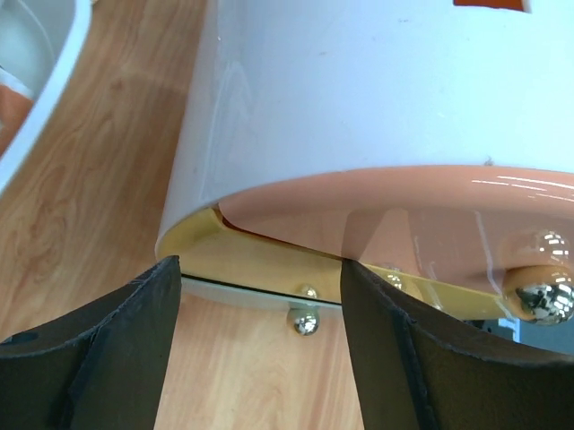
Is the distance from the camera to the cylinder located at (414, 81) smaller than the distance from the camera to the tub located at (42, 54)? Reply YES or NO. YES
